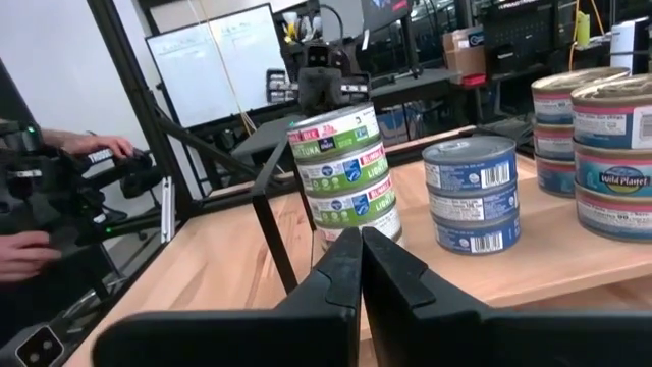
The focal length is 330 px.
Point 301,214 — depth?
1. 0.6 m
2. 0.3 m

1. 0.6 m

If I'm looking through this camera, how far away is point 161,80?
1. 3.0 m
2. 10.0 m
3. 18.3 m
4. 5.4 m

1. 3.0 m

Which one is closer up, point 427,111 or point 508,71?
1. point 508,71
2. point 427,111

1. point 508,71

